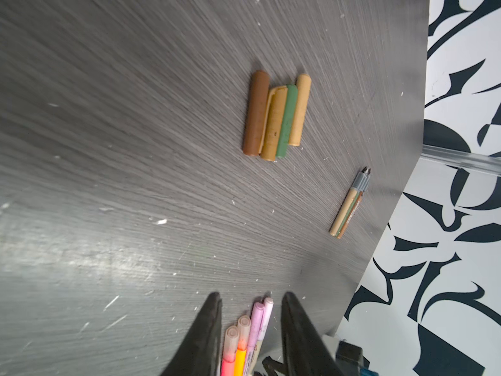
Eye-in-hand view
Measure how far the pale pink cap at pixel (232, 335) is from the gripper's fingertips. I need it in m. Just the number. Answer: 0.18
